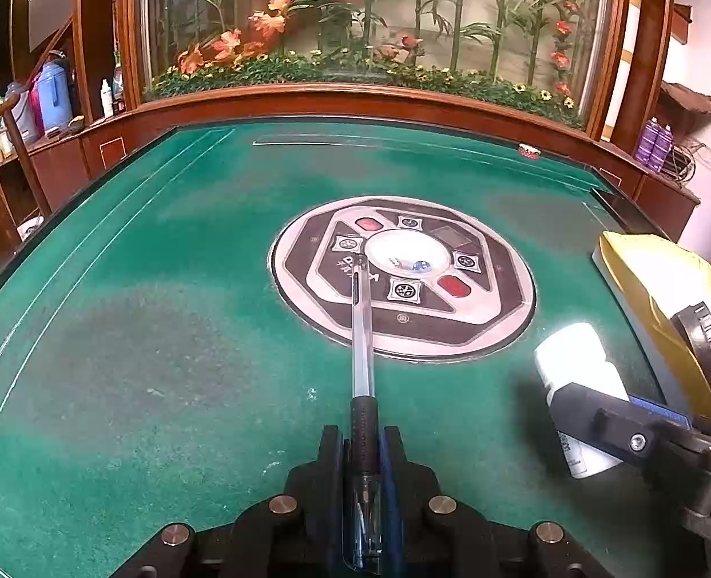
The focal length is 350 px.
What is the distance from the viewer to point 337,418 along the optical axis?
5.96 inches

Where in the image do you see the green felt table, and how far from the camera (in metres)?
(145, 303), 0.204 metres

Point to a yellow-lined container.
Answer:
(666, 303)

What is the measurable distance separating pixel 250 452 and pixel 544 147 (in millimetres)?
1396

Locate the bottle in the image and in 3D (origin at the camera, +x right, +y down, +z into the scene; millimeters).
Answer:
(579, 373), at (86, 29, 112)

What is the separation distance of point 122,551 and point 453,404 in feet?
0.556

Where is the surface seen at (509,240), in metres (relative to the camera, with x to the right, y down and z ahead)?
(0.135, -0.047, 0.288)

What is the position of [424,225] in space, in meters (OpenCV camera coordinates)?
(0.057, -0.054, 0.290)

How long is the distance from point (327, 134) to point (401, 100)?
0.736 meters

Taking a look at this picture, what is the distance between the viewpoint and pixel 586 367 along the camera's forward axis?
0.113 m

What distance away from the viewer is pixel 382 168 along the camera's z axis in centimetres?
39.0

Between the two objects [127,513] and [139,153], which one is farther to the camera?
[139,153]

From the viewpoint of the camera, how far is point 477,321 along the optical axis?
0.205m

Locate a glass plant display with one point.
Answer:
[362, 23]

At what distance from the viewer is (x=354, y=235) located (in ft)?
0.883

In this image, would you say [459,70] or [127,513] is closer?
[127,513]

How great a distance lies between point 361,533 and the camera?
8.7 centimetres

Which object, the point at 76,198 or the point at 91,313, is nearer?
the point at 91,313

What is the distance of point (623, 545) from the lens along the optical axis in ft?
0.316

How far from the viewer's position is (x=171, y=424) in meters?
0.141

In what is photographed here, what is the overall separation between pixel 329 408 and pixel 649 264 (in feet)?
1.000

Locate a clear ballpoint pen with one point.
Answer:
(362, 344)
